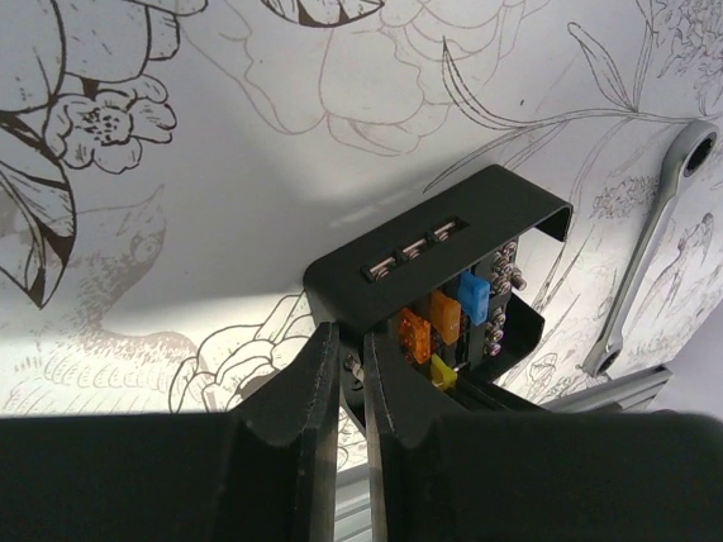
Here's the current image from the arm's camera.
The surface at (248, 236) — depth in cm?
=> 13.6 centimeters
I'd like the distance from the camera to the surface at (185, 109). Answer in cm.
=> 10.7 centimeters
The surface at (576, 9) or the surface at (156, 42), which one's closer?
=> the surface at (156, 42)
